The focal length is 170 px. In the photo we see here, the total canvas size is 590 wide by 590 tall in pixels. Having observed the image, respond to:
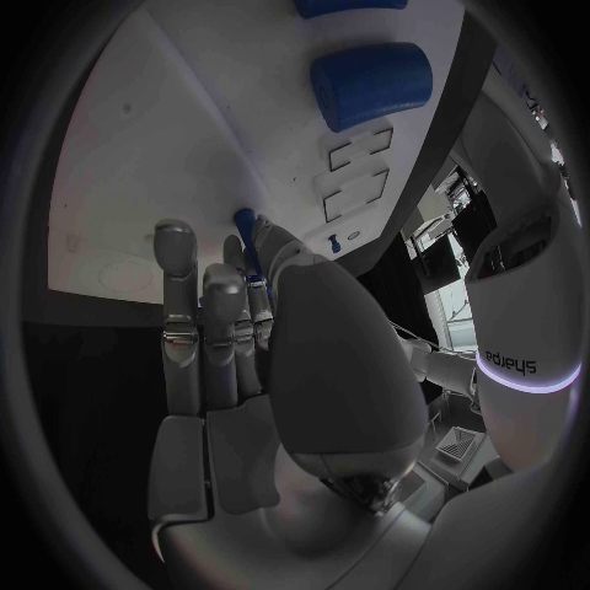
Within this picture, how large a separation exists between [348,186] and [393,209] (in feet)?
0.604

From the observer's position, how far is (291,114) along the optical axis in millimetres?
74

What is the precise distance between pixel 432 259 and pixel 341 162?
1.737m

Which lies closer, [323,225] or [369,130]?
[369,130]

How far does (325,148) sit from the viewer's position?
101 millimetres

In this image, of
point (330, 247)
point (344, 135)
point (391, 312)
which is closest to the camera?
point (344, 135)

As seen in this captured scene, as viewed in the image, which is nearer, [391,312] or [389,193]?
[389,193]

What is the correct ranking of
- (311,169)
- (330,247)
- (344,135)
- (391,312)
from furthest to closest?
1. (391,312)
2. (330,247)
3. (311,169)
4. (344,135)

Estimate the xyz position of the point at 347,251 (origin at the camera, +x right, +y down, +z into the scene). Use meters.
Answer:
(0.119, -0.073, 0.334)

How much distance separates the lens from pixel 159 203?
0.074 meters

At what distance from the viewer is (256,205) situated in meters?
0.118

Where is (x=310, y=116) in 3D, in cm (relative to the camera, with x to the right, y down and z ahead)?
(1.2, -8.6, 7.8)

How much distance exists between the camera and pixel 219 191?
9.1 cm

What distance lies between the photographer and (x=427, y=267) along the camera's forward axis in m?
1.243

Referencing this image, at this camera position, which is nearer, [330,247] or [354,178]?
[354,178]

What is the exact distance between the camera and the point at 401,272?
4.232 ft

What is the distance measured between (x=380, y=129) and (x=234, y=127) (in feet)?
0.343

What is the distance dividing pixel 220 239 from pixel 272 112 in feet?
0.301

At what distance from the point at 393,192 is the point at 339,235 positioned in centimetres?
9.5

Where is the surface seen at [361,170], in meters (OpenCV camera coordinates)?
(0.058, -0.082, 0.114)

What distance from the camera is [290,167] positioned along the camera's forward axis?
0.360ft

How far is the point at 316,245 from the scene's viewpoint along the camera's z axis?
24.4cm

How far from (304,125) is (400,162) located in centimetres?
12.8
